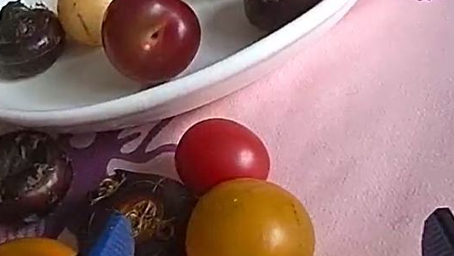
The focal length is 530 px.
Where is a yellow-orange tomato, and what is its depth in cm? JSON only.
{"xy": [249, 235], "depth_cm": 13.5}
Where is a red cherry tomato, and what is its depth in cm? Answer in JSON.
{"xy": [216, 150], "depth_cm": 17.0}
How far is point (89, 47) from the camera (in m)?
0.254
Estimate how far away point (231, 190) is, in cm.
14.4
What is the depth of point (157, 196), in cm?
16.4
